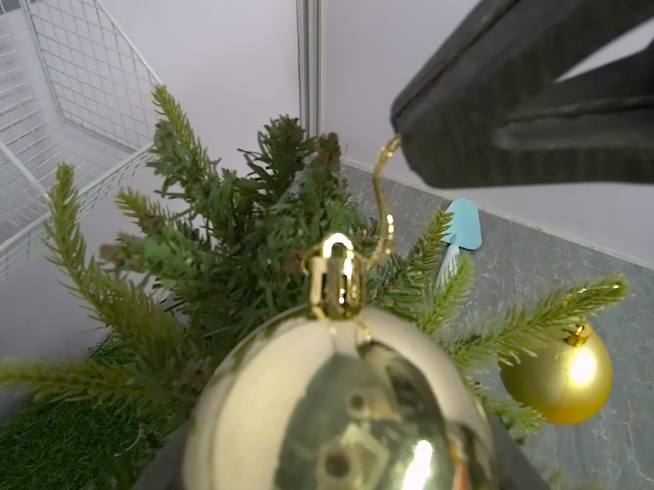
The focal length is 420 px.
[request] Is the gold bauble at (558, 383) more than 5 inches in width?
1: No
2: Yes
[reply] 1: No
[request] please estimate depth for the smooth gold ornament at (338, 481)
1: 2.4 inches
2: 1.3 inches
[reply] 1: 2.4 inches
